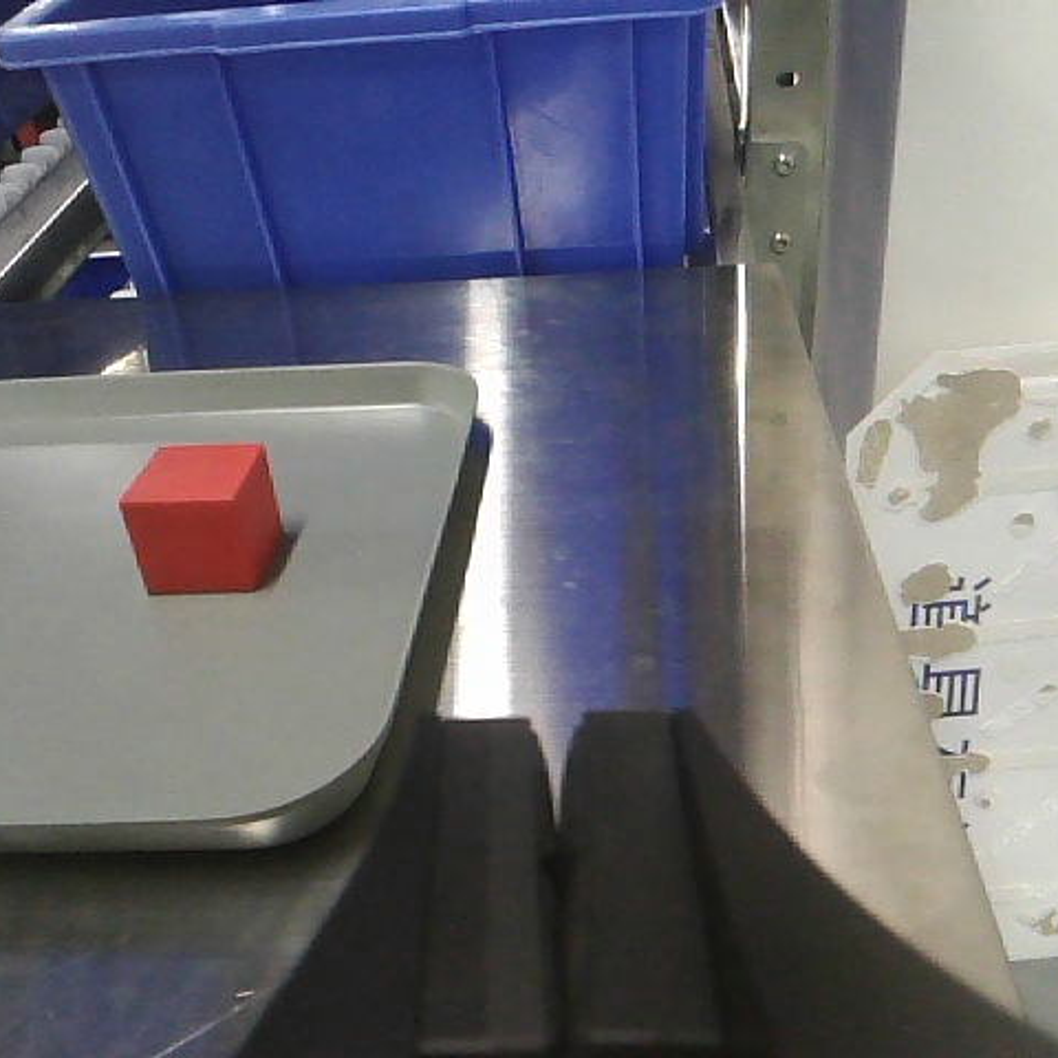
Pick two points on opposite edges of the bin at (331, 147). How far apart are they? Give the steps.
True size ~ 31.6 cm
Edges: (80, 147), (704, 147)
Apparent size = 704 - 80 = 624 px
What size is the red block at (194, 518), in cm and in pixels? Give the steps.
True size ~ 4.8 cm
Edges: (124, 521), (279, 516)
Apparent size = sqrt((279 - 124)**2 + (521 - 516)**2) = 155 px
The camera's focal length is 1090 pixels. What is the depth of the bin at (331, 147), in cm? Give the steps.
Distance from the camera = focal length * true size / apparent size = 1090 * 31.6 / 624 = 55.2 cm
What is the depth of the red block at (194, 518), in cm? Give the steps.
Distance from the camera = focal length * true size / apparent size = 1090 * 4.8 / 155 = 33.8 cm
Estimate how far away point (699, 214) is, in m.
0.579
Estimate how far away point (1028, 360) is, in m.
0.819
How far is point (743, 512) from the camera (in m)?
0.353
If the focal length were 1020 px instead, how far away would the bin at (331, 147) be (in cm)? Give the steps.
Distance from the camera = focal length * true size / apparent size = 1020 * 31.6 / 624 = 51.7 cm
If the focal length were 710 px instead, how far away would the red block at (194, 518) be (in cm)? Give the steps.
Distance from the camera = focal length * true size / apparent size = 710 * 4.8 / 155 = 22.0 cm
